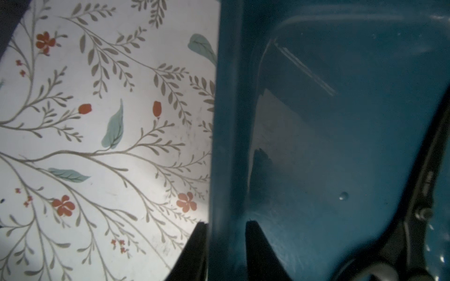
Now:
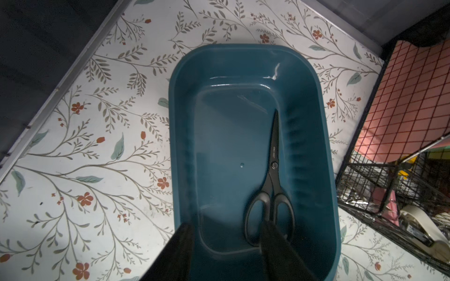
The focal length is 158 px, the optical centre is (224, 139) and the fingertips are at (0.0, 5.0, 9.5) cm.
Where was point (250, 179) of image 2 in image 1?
[354, 226]
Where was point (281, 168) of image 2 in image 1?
[434, 218]
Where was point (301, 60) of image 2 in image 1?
out of view
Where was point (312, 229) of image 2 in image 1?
out of view
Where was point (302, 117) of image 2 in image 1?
out of view
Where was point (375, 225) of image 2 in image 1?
out of view
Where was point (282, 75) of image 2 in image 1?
out of view
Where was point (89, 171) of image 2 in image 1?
[68, 161]
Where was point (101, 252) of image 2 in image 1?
out of view
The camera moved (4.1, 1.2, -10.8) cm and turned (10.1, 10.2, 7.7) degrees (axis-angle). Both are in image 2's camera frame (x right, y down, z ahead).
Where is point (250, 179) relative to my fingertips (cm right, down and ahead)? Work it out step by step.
Match in image 1: (354, 226)
Lens distortion: small
Without the rotation = (354, 226) rotated by (-10.1, -10.2, -7.7) degrees = (334, 235)
Disparity in x = 334 - 250 = 84 px
Pixels from centre = 334 - 224 = 110 px
Depth = (focal length * move right - pixels from centre * move ahead) / disparity = (158 * 4.1 - 110 * (-10.8)) / 84 = (647.8 - (-1188)) / 84 = 1835.8 / 84 = 21.9 cm
Right of the camera ≈ 3.6 cm
Down from the camera ≈ 5.2 cm
Offset = (right, down, depth) - fingertips = (3.6, 5.2, 21.9) - (0.0, 5.0, 9.5) = (3.6, 0.2, 12.4) cm
Is that point where the fingertips would close? no
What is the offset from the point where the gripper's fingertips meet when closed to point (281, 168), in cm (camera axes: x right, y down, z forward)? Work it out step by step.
Match in image 1: (434, 218)
Lens distortion: small
Without the rotation = (434, 218) rotated by (-10.1, -10.2, -7.7) degrees = (392, 211)
Disparity in x = 392 - 281 = 111 px
Pixels from centre = 392 - 224 = 168 px
Depth = (focal length * move right - pixels from centre * move ahead) / disparity = (158 * 4.1 - 168 * (-10.8)) / 111 = (647.8 - (-1814.4)) / 111 = 2462.2 / 111 = 22.2 cm
Right of the camera ≈ 8.0 cm
Down from the camera ≈ 3.8 cm
Offset = (right, down, depth) - fingertips = (8.0, 3.8, 22.2) - (0.0, 5.0, 9.5) = (8.0, -1.2, 12.7) cm
Is that point where the fingertips would close? no
